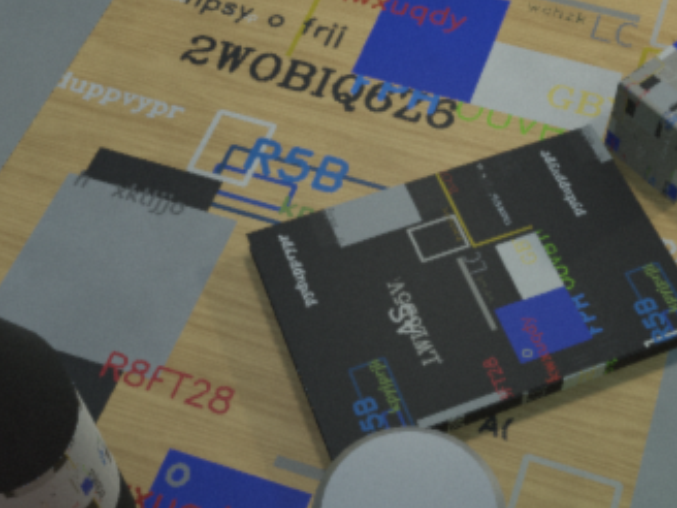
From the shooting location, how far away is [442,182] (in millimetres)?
633

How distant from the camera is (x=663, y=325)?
1.895 feet

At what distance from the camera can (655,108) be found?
0.599 metres

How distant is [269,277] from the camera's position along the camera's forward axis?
0.605 meters

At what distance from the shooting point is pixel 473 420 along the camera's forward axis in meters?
0.566

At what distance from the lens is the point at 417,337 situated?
581 mm

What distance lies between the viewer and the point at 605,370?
1.887 feet

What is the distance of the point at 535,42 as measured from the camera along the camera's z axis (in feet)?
2.306

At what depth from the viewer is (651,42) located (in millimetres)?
699
